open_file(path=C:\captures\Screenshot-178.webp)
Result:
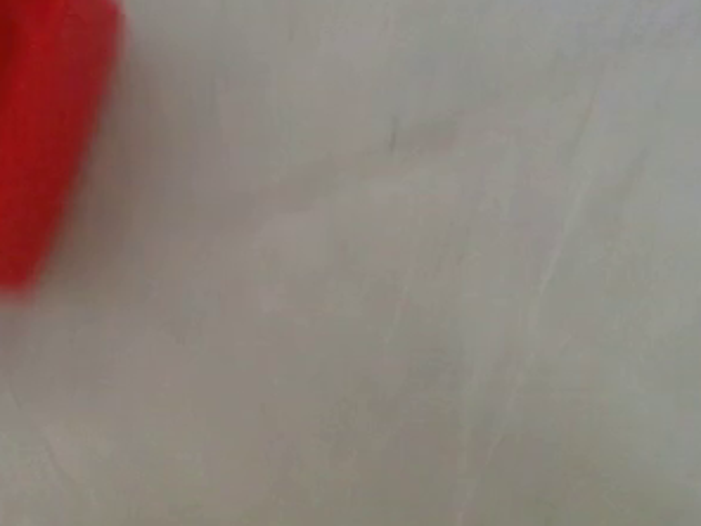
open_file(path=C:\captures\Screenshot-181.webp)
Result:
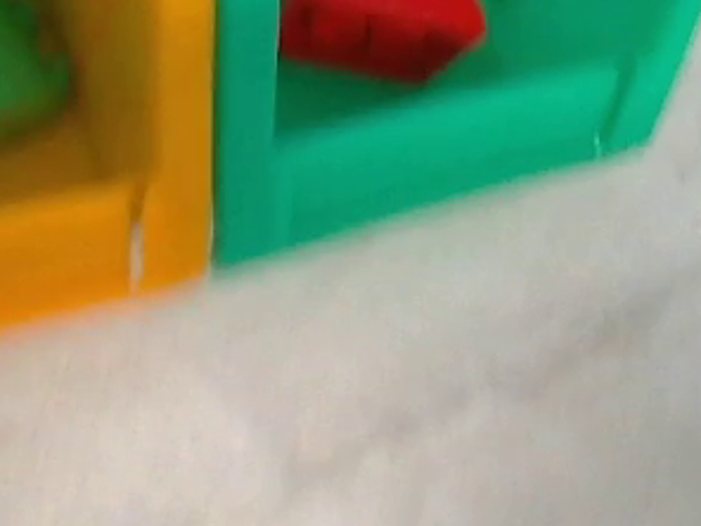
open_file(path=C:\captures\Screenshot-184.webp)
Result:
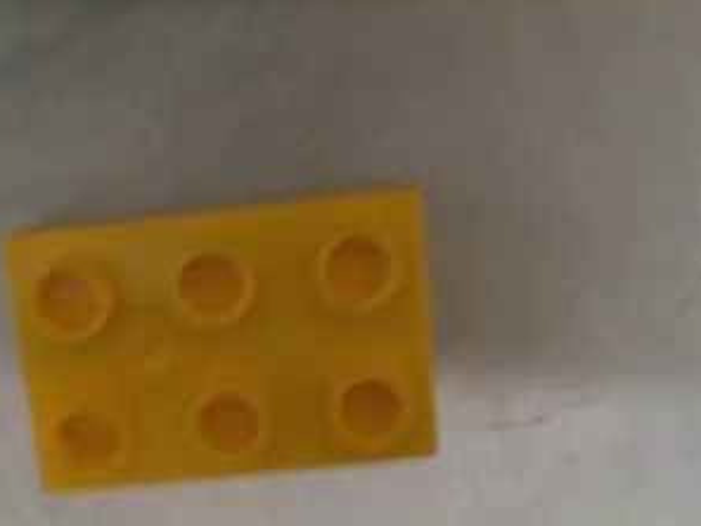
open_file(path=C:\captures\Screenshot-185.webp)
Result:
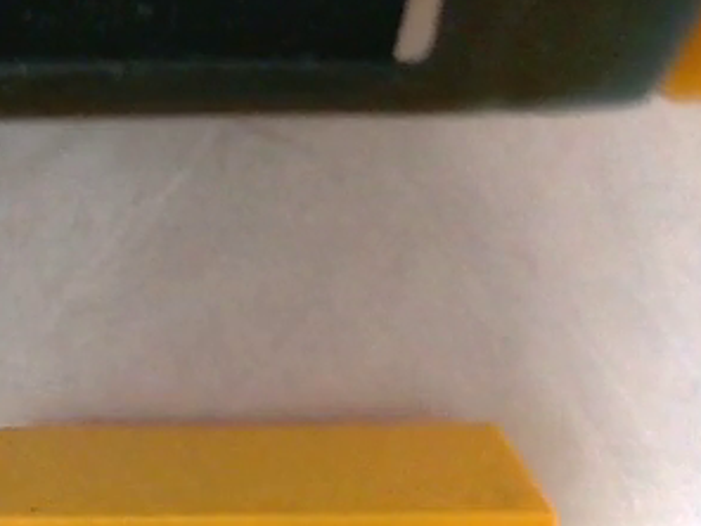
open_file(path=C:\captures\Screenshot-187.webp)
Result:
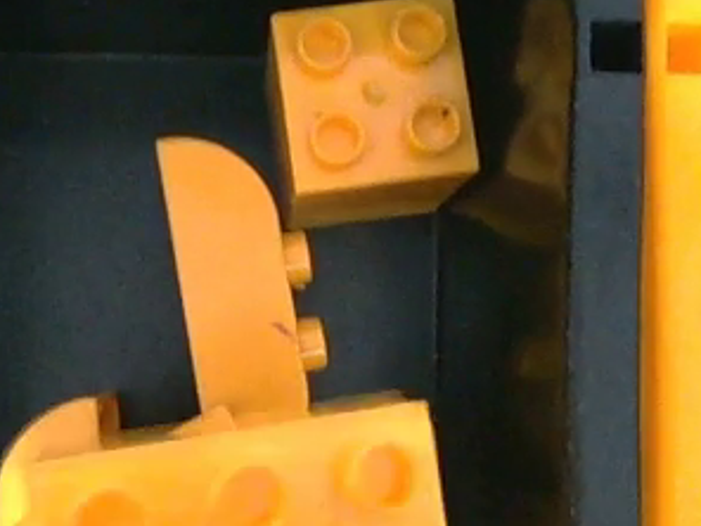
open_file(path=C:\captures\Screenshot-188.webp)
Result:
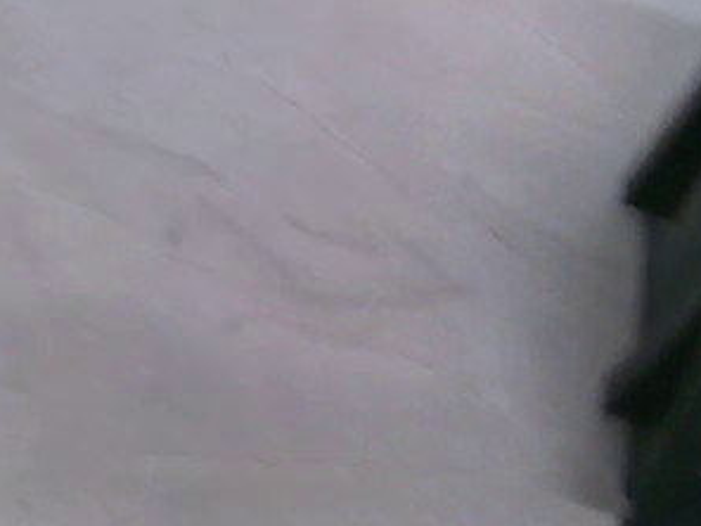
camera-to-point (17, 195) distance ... 0.32 meters.
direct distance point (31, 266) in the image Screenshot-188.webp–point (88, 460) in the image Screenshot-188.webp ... 0.07 meters.
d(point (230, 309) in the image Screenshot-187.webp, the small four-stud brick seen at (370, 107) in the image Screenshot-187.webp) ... 0.04 meters.
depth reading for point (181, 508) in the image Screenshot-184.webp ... 0.13 meters.
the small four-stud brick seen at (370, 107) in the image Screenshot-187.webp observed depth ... 0.16 meters.
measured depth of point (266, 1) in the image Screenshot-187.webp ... 0.17 meters.
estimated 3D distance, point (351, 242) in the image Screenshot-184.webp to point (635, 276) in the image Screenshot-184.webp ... 0.04 meters.
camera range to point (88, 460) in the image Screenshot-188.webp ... 0.27 meters.
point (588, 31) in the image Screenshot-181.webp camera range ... 0.24 meters.
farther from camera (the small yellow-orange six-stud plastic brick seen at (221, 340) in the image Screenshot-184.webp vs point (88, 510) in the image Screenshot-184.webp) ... Point (88, 510) in the image Screenshot-184.webp.
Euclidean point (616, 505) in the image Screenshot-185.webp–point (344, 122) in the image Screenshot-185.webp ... 0.05 meters.
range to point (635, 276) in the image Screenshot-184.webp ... 0.13 meters.
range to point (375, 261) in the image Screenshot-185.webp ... 0.09 meters.
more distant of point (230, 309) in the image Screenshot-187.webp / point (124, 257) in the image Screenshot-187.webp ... Point (124, 257) in the image Screenshot-187.webp.
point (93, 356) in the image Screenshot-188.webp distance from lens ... 0.29 meters.
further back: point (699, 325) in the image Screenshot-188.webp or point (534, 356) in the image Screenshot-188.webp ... Point (534, 356) in the image Screenshot-188.webp.
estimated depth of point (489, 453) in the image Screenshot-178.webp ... 0.10 meters.
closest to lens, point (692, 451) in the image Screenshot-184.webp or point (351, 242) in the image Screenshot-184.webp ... Point (351, 242) in the image Screenshot-184.webp.
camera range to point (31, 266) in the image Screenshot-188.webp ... 0.30 meters.
